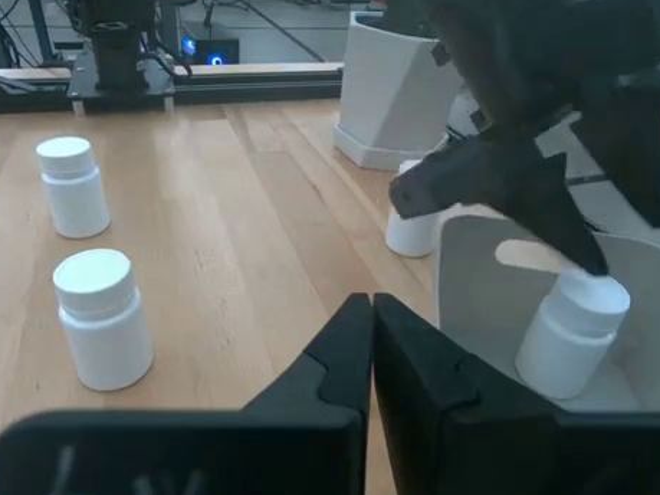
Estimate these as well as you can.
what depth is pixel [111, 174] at 45.6 cm, roughly.
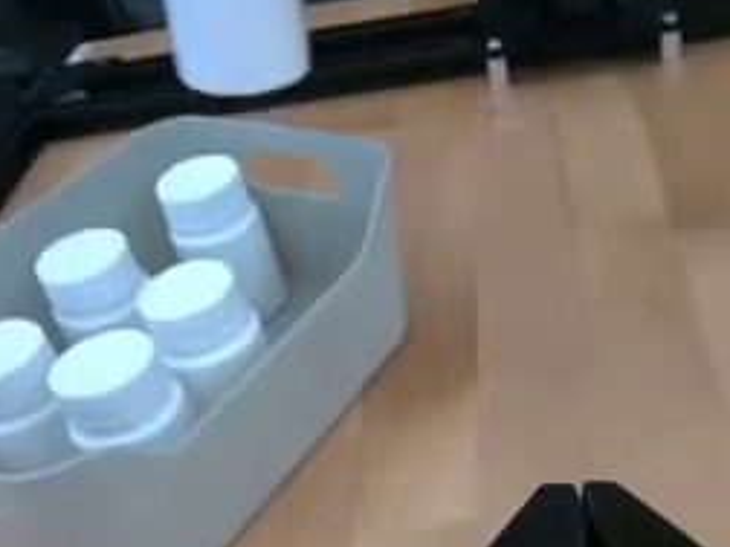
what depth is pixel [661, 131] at 50.2 cm, roughly.
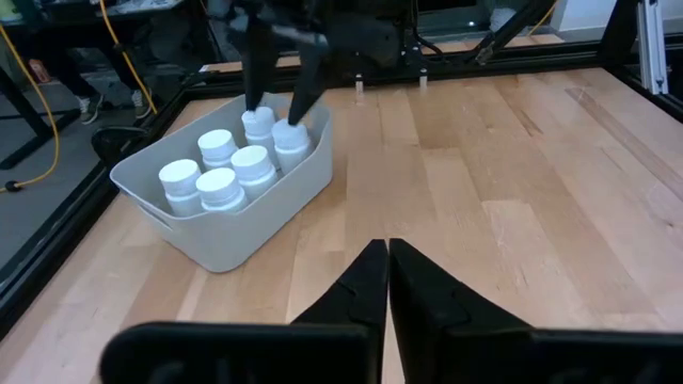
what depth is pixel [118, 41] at 168.7 cm, roughly.
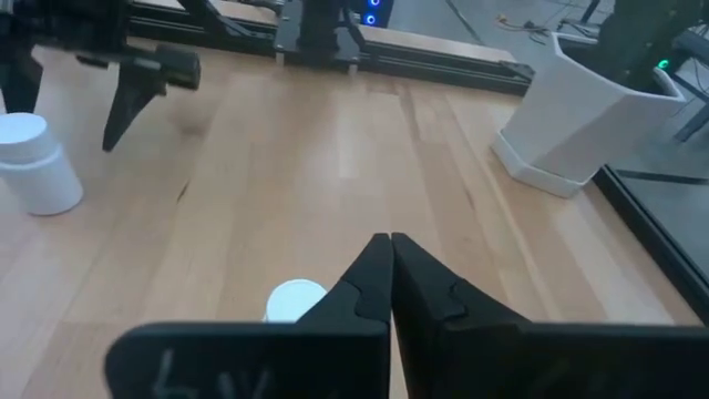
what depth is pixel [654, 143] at 261.1 cm, roughly.
